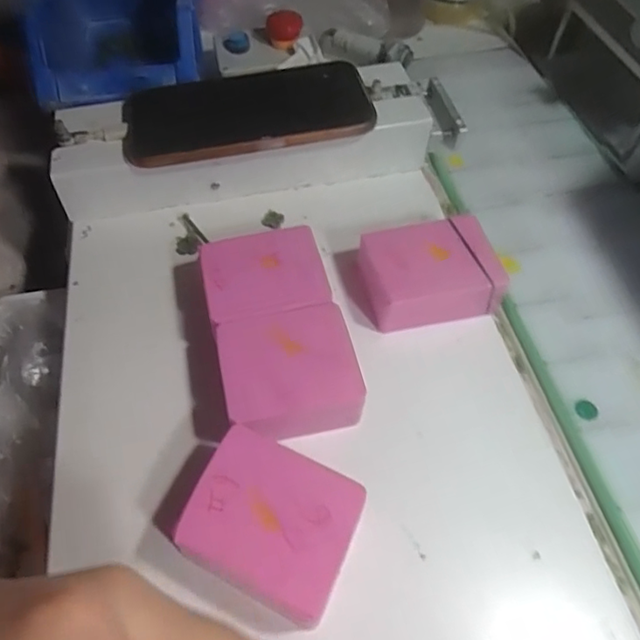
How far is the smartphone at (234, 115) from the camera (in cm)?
39.4
